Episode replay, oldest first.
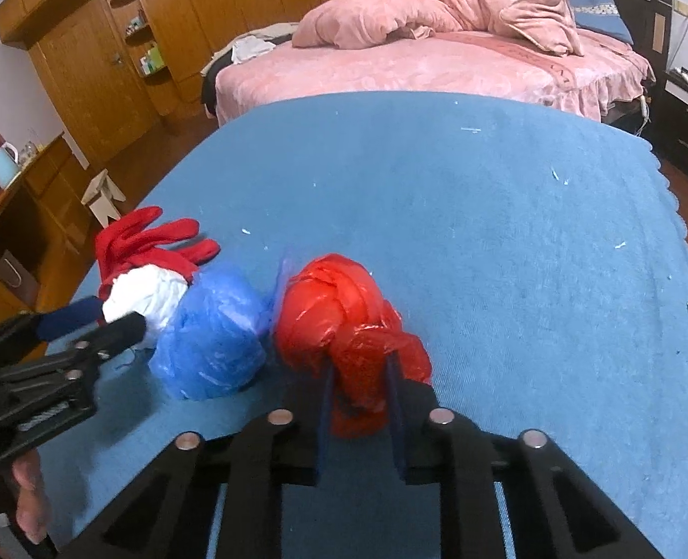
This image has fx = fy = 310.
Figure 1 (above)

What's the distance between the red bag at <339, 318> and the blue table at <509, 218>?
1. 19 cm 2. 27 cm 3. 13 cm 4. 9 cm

3.

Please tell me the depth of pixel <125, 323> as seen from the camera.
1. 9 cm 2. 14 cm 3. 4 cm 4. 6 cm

2.

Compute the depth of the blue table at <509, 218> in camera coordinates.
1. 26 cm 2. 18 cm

2.

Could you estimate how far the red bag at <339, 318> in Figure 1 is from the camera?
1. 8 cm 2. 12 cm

2.

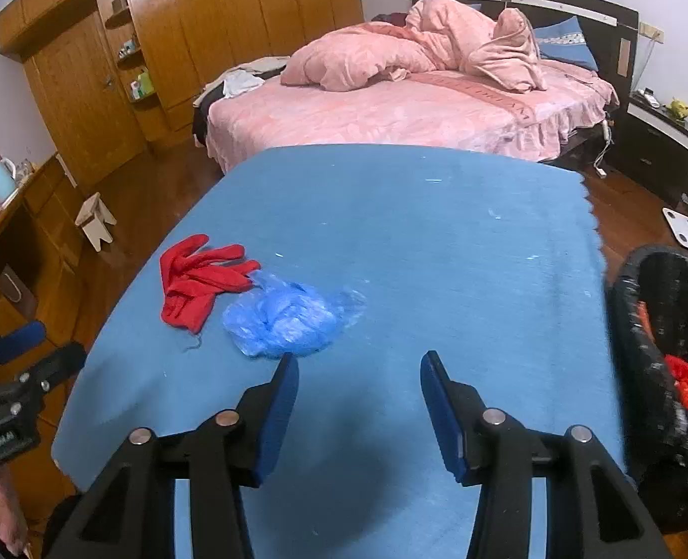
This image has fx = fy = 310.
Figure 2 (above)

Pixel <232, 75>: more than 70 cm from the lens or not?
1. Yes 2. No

1.

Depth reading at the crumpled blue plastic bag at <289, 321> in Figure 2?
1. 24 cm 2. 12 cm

1.

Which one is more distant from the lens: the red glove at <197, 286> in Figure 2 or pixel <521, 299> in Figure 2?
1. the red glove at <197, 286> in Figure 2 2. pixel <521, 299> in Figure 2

1.

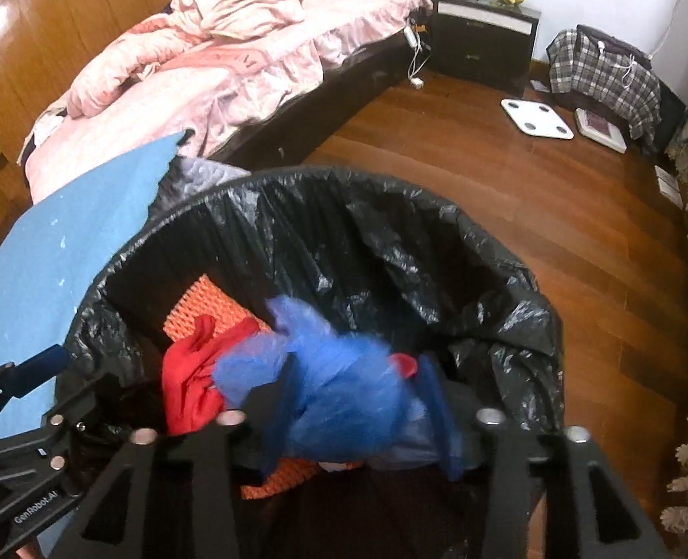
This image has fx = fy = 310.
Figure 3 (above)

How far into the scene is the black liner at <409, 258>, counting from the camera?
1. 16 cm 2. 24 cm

2.

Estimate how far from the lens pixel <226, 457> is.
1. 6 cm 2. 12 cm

1.

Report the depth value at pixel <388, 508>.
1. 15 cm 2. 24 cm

1.

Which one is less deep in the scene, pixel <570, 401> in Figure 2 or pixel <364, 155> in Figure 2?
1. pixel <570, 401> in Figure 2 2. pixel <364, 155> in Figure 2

1.

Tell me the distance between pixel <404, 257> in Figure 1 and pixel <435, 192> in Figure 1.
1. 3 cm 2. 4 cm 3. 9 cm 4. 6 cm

4.

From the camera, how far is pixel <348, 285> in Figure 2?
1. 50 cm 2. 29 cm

2.

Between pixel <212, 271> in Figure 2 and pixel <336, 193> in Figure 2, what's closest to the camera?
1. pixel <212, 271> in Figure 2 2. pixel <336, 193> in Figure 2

1.

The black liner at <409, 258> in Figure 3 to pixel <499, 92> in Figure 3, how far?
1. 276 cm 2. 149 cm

2.

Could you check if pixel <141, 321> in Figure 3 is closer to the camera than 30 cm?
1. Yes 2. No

1.

